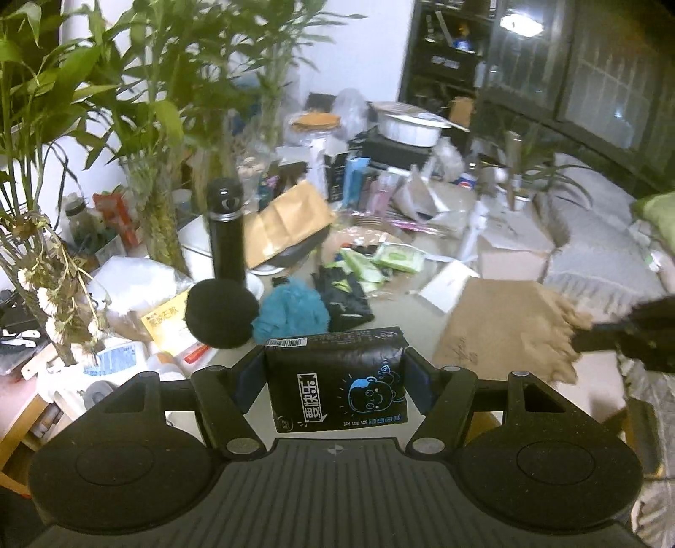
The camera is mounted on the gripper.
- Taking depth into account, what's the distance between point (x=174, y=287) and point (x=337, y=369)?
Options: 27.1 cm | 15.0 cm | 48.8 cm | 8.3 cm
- 48.8 cm
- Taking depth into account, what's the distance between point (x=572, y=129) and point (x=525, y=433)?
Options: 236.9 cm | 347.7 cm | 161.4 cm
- 236.9 cm
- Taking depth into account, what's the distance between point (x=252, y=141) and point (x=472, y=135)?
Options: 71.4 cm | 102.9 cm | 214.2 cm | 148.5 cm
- 102.9 cm
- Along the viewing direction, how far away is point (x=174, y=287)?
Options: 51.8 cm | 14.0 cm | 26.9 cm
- 51.8 cm
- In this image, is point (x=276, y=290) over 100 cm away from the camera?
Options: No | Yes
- No
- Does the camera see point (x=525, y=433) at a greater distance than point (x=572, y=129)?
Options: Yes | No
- No
